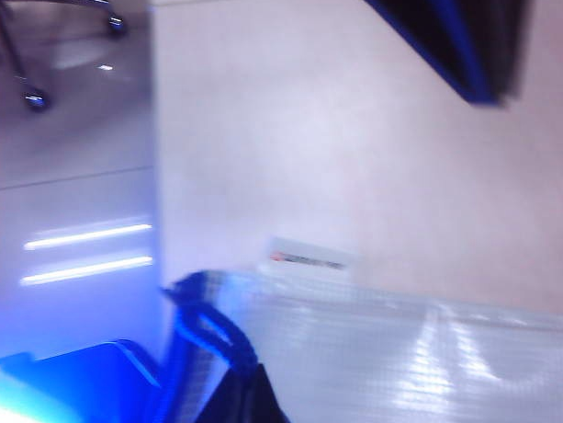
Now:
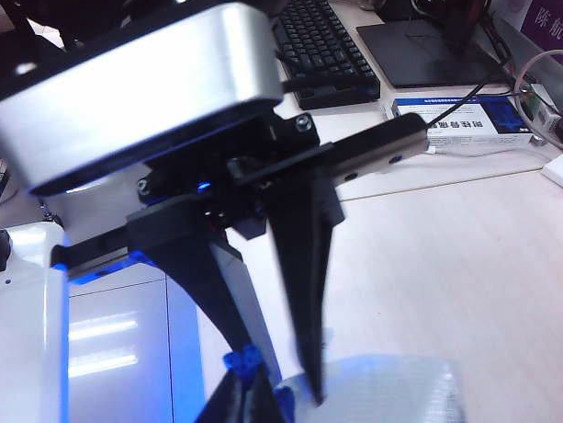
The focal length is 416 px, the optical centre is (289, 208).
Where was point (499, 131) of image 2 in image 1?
out of view
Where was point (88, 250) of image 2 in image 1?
moved
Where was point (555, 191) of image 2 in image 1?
out of view
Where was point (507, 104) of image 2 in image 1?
out of view
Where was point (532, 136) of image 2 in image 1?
out of view
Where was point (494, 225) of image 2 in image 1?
out of view
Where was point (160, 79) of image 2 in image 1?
out of view
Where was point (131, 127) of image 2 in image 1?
out of view
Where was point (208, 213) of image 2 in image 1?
out of view
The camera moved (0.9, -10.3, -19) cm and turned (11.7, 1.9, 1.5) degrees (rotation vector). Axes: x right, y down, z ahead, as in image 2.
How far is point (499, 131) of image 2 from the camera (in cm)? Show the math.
Same point in image 1: out of view, so can't triangulate
Depth ≈ 63.0 cm
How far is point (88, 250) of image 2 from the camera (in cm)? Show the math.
Same point in image 1: it moved, so can't triangulate
Depth ≈ 19.8 cm
